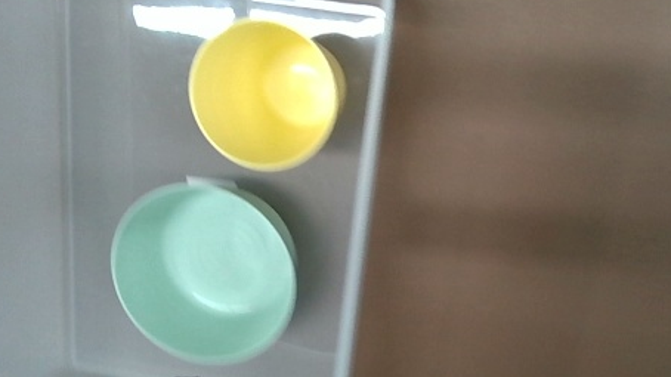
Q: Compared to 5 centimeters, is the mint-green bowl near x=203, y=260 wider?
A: Yes
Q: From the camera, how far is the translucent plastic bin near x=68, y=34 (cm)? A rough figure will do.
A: About 38 centimeters
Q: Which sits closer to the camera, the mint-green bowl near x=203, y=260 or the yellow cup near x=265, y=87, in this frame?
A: The yellow cup
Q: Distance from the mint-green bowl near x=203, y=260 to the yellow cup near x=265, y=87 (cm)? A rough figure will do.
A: About 14 centimeters
